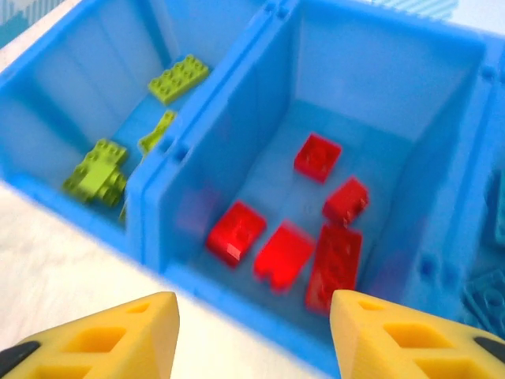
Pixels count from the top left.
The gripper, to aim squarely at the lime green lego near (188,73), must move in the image up.
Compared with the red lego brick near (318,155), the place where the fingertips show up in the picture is lower.
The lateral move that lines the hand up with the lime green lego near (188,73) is 70 millimetres to the left.
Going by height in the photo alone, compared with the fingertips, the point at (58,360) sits lower.
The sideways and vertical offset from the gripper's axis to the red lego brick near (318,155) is 59 millimetres to the right and 21 millimetres down.
